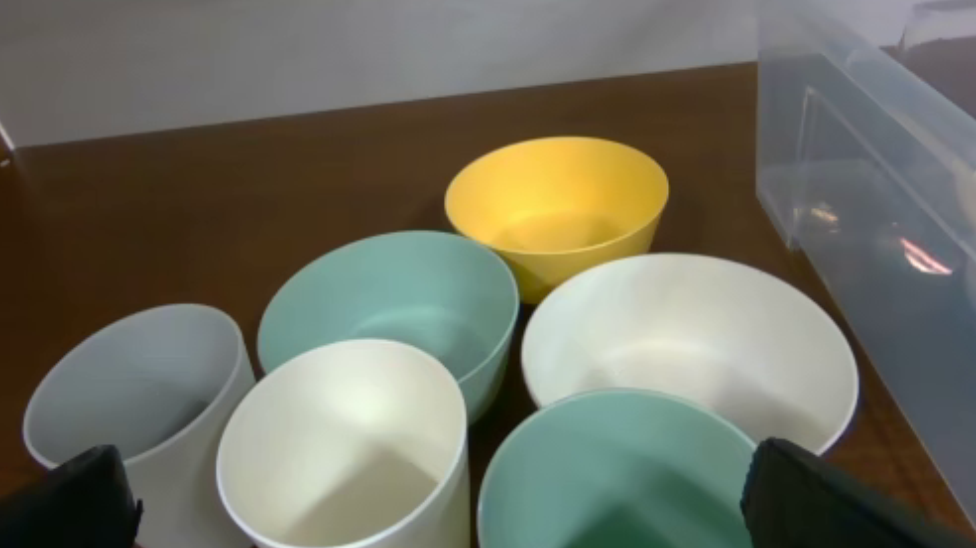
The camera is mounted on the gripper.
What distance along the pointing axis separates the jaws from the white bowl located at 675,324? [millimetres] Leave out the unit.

180

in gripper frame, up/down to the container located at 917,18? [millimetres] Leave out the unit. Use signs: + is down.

-32

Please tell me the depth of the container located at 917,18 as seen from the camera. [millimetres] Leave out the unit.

348

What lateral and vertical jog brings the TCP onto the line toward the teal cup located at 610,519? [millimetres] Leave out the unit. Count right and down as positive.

[+55, +101]

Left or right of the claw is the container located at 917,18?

right

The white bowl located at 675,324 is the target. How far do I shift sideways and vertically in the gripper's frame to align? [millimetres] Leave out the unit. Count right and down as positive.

[+105, +88]

